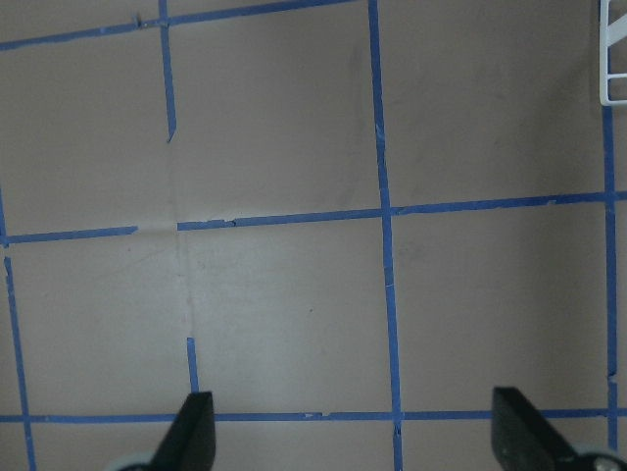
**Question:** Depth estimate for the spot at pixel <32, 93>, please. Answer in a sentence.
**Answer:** That's 22.1 in.

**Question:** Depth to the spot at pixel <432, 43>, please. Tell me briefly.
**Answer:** Roughly 19.5 in.

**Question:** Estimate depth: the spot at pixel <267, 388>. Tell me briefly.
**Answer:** Maybe 21.9 in.

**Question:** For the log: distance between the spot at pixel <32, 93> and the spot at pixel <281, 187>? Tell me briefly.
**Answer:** Approximately 13.2 in.

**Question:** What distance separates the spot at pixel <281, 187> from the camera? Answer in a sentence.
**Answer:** It's roughly 21.0 in from the lens.

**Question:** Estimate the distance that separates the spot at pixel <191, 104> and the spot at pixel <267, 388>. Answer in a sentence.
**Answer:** My estimate is 13.9 in.

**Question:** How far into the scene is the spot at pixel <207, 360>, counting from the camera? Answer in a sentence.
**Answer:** It's roughly 22.2 in from the lens.

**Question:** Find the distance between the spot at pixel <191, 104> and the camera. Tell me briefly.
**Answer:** Somewhere near 21.2 in.

